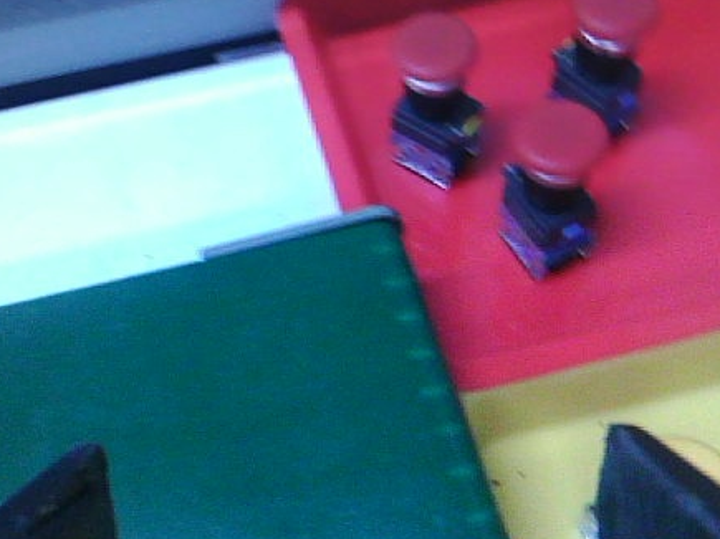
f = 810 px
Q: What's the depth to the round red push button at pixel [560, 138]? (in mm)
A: 321 millimeters
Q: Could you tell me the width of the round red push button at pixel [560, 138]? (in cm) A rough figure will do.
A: 3 centimeters
